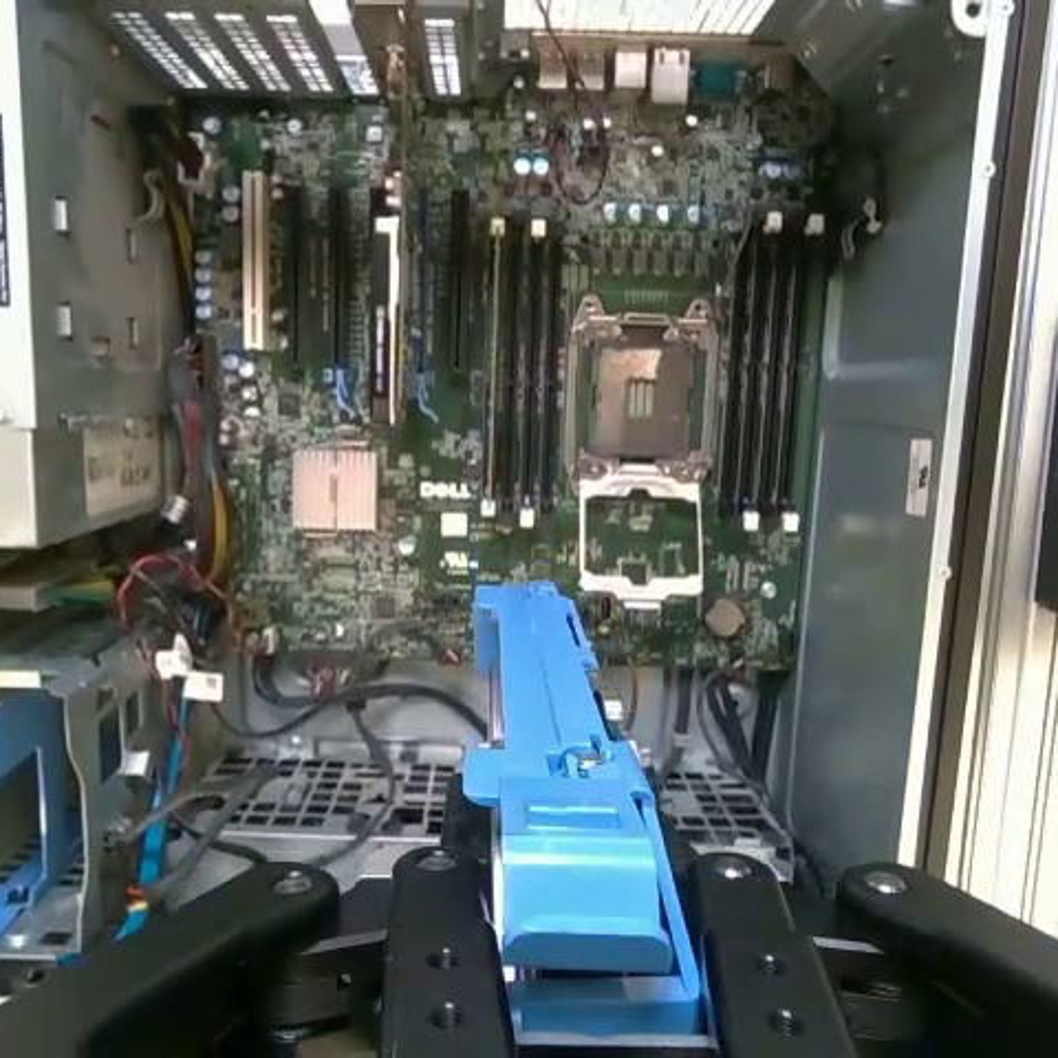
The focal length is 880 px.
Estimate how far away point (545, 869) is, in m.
0.104
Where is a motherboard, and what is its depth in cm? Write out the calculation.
Location: (505, 329)
Opposite edges: (219, 368), (814, 368)
Span in the image = 814 - 219 = 595 px
Physical span ≈ 31.0 cm
Distance from the camera = focal length × physical span / span in the image = 880 × 31.0 / 595 = 45.8 cm
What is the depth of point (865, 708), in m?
0.389
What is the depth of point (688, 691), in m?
0.502
